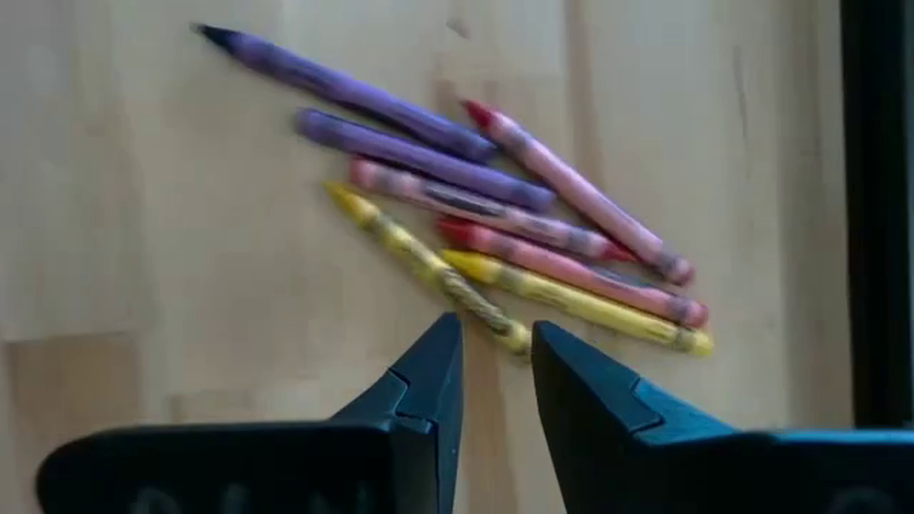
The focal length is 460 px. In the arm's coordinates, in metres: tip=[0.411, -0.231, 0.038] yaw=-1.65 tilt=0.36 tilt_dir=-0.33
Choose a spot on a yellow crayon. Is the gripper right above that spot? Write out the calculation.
Yellow crayon: pixel (487, 270)
Where the gripper would land: (486, 313)
Offset right in the picture ≈ 0.000 m
Offset up in the picture ≈ 0.014 m
Picture right, in the arm's axes = (cos(yaw), sin(yaw)) = (cos(-1.65), sin(-1.65)) = (-0.079, -0.997)
Picture up, in the arm's axes = (-sin(yaw), cos(yaw)) = (0.997, -0.079)
Move = offset right × picture right + offset up × picture up = 0.000 × (-0.079, -0.997) + 0.014 × (0.997, -0.079) = (0.014, -0.001) m
Target = tip + move = (0.411, -0.231) + (0.014, -0.001) = (0.425, -0.232) m
Distance to move = √(0.014² + (-0.001)²) = 0.014 m
Lined up (within 0.02 m)? 0.014 < 0.02, so yes
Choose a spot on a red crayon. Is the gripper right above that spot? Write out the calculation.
Red crayon: pixel (620, 287)
Where the gripper would land: (486, 313)
Offset right in the picture ≈ 0.042 m
Offset up in the picture ≈ 0.008 m
Picture right, in the arm's axes = (cos(yaw), sin(yaw)) = (cos(-1.65), sin(-1.65)) = (-0.079, -0.997)
Picture up, in the arm's axes = (-sin(yaw), cos(yaw)) = (0.997, -0.079)
Move = offset right × picture right + offset up × picture up = 0.042 × (-0.079, -0.997) + 0.008 × (0.997, -0.079) = (0.005, -0.043) m
Target = tip + move = (0.411, -0.231) + (0.005, -0.043) = (0.416, -0.274) m
Distance to move = √(0.005² + (-0.043)²) = 0.043 m
Lined up (within 0.02 m)? 0.043 ≥ 0.02, so no
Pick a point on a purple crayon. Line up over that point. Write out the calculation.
Purple crayon: pixel (264, 57)
Where the gripper would land: (486, 313)
Offset right in the picture ≈ -0.067 m
Offset up in the picture ≈ 0.077 m
Picture right, in the arm's axes = (cos(yaw), sin(yaw)) = (cos(-1.65), sin(-1.65)) = (-0.079, -0.997)
Picture up, in the arm's axes = (-sin(yaw), cos(yaw)) = (0.997, -0.079)
Move = offset right × picture right + offset up × picture up = -0.067 × (-0.079, -0.997) + 0.077 × (0.997, -0.079) = (0.082, 0.061) m
Target = tip + move = (0.411, -0.231) + (0.082, 0.061) = (0.493, -0.170) m
Distance to move = √(0.082² + 0.061²) = 0.102 m
Already lined up (within 0.02 m)? 0.102 ≥ 0.02, so no
